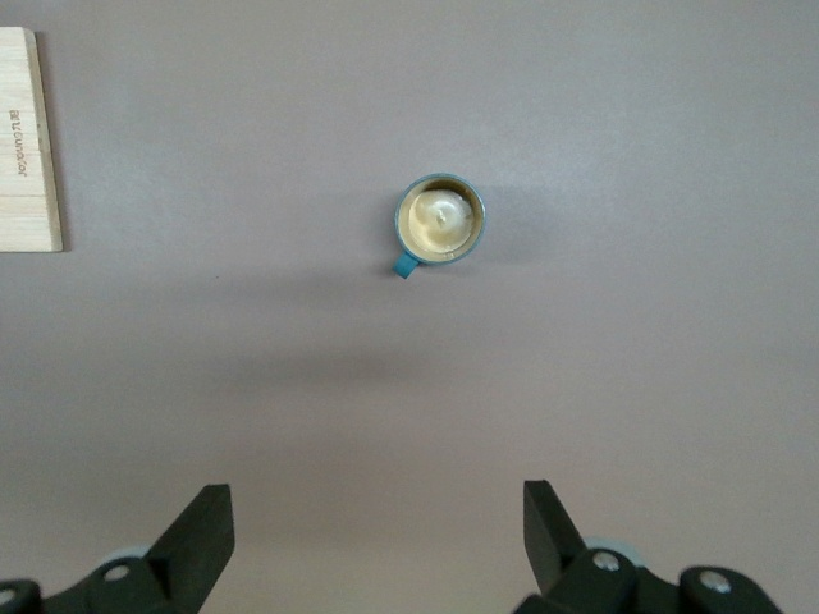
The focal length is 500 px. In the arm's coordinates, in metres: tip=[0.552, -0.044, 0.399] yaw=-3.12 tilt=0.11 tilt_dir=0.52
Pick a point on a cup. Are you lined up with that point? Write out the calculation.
Cup: at (439, 211)
Spot straight below the gripper: (433, 302)
Error right in the picture: about 0.006 m
Error up in the picture: about 0.101 m
Picture right, in the arm's axes = (cos(yaw), sin(yaw)) = (cos(-3.12), sin(-3.12)) = (-1.000, -0.022)
Picture up, in the arm's axes = (-sin(yaw), cos(yaw)) = (0.022, -1.000)
Move = error right * picture right + error up * picture up = 0.006 * (-1.000, -0.022) + 0.101 * (0.022, -1.000) = (-0.004, -0.101) m
Target = tip + move = (0.552, -0.044) + (-0.004, -0.101) = (0.548, -0.145) m
Distance to move = sqrt((-0.004)^2 + (-0.101)^2) = 0.101 m
Lined up (within 0.02 m)? 0.101 >= 0.02, so no
